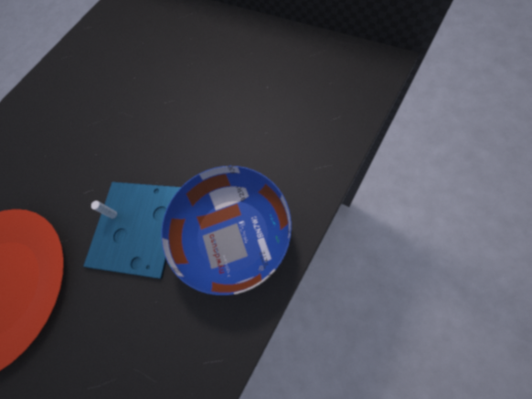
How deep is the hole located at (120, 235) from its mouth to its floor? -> 0.2 inches
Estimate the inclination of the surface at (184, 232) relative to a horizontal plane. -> 46 degrees
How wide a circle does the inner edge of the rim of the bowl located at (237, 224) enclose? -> 7.0 inches
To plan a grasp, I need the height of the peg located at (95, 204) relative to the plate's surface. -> 2.0 inches
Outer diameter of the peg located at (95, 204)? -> 0.5 inches
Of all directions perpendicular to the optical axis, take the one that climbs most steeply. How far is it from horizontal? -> 22 degrees
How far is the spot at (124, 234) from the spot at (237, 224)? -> 7.5 inches
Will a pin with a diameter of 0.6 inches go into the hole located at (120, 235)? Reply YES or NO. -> YES
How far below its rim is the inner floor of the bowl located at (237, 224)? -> 2.2 inches
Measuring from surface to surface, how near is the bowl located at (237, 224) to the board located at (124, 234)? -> 1.1 inches
